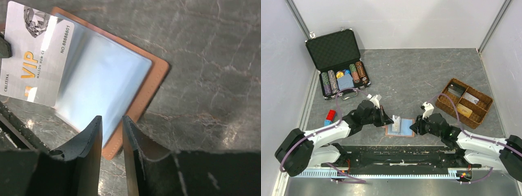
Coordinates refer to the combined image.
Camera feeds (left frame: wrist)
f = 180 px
Quick one: depth of the silver VIP credit card located at 37,55? Report lengths in inches. A rough figure will do. Say it as you would aloud. -> six inches
What's the camera's distance to the point at 175,81? Report lengths in inches. A rough figure will do. Say it as you would aloud. -> six inches
which is nearer, the point at 192,147 or the point at 21,146 -> the point at 192,147
what is distance of the point at 255,118 to the camera
Report lengths in inches. A rough figure will do. Say it as you would aloud. -> five inches
Need depth of the point at 197,42 from the camera. Report lengths in inches. A rough figure will do. Say it as you would aloud. -> six inches
distance camera the point at 187,44
Report lengths in inches. A rough figure will do. Say it as you would aloud. -> six inches
How far from the camera would you say the point at 21,51 is? Report lengths in inches. A rough figure will do. Say it as you would aloud. -> six inches
